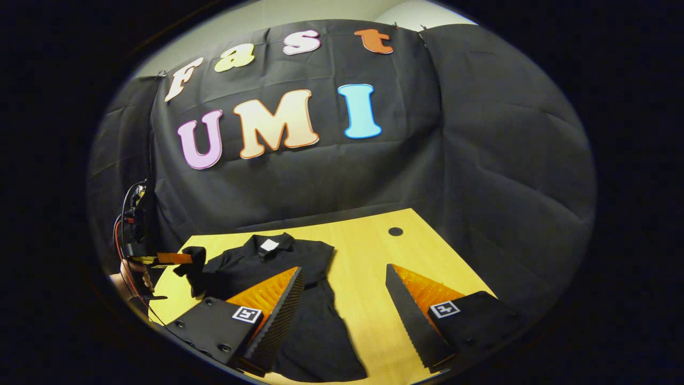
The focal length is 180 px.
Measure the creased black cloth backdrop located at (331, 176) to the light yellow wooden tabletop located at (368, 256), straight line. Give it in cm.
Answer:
45.2
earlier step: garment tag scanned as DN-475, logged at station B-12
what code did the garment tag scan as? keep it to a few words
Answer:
it scanned as DN-475
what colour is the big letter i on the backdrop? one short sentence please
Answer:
the letter i is light blue.
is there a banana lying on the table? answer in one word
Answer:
no
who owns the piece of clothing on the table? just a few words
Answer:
can't tell from the photo
